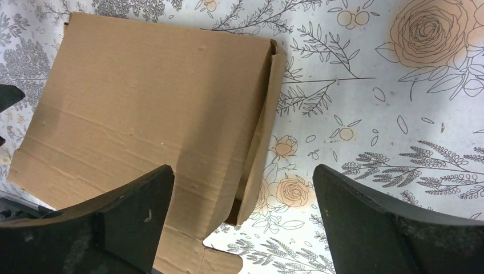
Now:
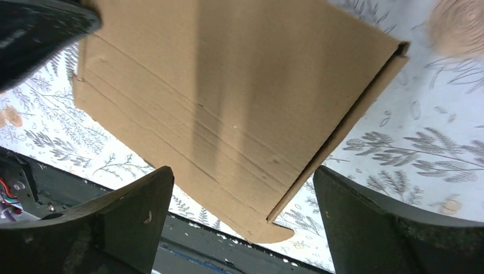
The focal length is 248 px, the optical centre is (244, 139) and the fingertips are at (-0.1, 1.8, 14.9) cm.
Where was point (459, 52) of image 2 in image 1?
[427, 61]
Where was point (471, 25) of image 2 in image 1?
[430, 36]
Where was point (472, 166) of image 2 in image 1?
[483, 177]
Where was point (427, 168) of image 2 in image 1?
[433, 185]
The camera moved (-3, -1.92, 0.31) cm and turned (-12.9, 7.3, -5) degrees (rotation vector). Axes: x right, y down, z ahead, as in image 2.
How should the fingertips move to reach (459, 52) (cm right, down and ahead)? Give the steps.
In image 1: (427, 61)
Lens distortion: small
With the camera's turn undone = (427, 61) rotated by (12.9, -7.3, 5) degrees = (404, 20)
Shift in x = 404 - 459 = -55 px
Pixels from centre = 404 - 244 = 160 px
Depth = (focal length * move right - pixels from centre * move ahead) / shift = (248 * (-3) - 160 * 0.31) / (-55) = (-744 - 49.6) / (-55) = -793.6 / (-55) = 14.4 cm
Right of the camera ≈ 12.7 cm
Down from the camera ≈ -5.2 cm
From the fingertips = (right, down, depth) - fingertips = (12.7, -5.2, 14.4) - (-0.1, 1.8, 14.9) = (12.8, -7.0, -0.5) cm
If I closed now, would that point be between the fingertips? no
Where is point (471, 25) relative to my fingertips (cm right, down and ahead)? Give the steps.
In image 1: (430, 36)
Lens distortion: small
With the camera's turn undone = (430, 36) rotated by (12.9, -7.3, 5) degrees = (413, -7)
Shift in x = 413 - 471 = -58 px
Pixels from centre = 413 - 244 = 169 px
Depth = (focal length * move right - pixels from centre * move ahead) / shift = (248 * (-3) - 169 * 0.31) / (-58) = (-744 - 52.39) / (-58) = -796.39 / (-58) = 13.7 cm
Right of the camera ≈ 12.7 cm
Down from the camera ≈ -6.4 cm
From the fingertips = (right, down, depth) - fingertips = (12.7, -6.4, 13.7) - (-0.1, 1.8, 14.9) = (12.8, -8.2, -1.2) cm
If I closed now, would that point be between the fingertips? no
